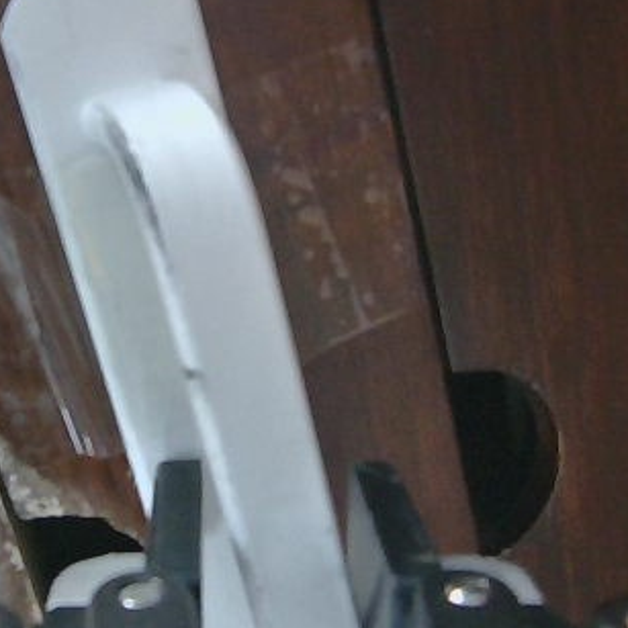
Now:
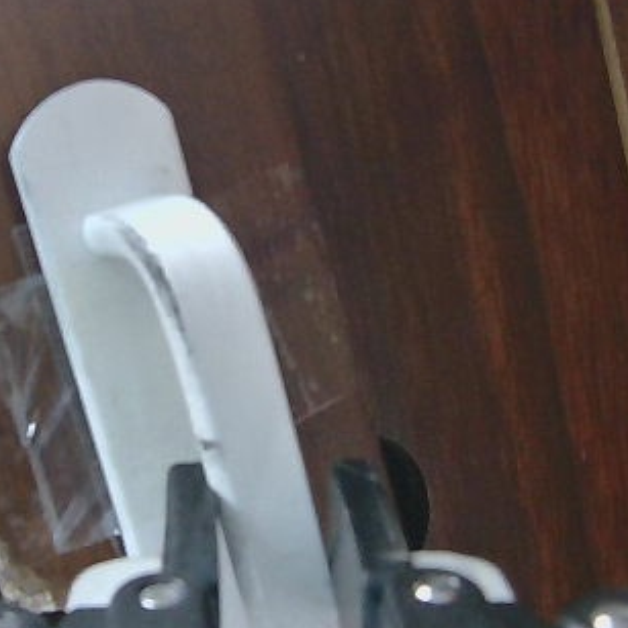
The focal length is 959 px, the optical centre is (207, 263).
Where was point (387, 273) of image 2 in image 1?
[535, 171]
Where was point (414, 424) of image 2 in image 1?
[551, 361]
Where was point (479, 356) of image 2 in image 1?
out of view
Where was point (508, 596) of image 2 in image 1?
on the gripper
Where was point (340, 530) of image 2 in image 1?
on the gripper
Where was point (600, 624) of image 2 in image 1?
on the gripper
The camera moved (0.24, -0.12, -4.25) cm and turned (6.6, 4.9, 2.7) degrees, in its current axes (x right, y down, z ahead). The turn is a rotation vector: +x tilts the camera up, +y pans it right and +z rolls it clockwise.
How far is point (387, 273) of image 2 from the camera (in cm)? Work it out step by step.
Same point in image 1: (535, 171)
Lens distortion: small
With the camera's turn undone = (535, 171) rotated by (-6.6, -4.9, -2.7) degrees = (442, 270)
Shift in x = 442 − 387 = 55 px
Pixels from centre = 442 − 207 = 235 px
Depth = (focal length × move right − pixels from centre × move ahead) ÷ shift = (959 × 0.24 − 235 × (-4.25)) ÷ 55 = (230.16 − (-998.75)) ÷ 55 = 1228.91 ÷ 55 = 22.3 cm
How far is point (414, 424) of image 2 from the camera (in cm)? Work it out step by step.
Same point in image 1: (551, 361)
Lens distortion: small
With the camera's turn undone = (551, 361) rotated by (-6.6, -4.9, -2.7) degrees = (473, 456)
Shift in x = 473 − 414 = 59 px
Pixels from centre = 473 − 207 = 266 px
Depth = (focal length × move right − pixels from centre × move ahead) ÷ shift = (959 × 0.24 − 266 × (-4.25)) ÷ 59 = (230.16 − (-1130.5)) ÷ 59 = 1360.66 ÷ 59 = 23.1 cm
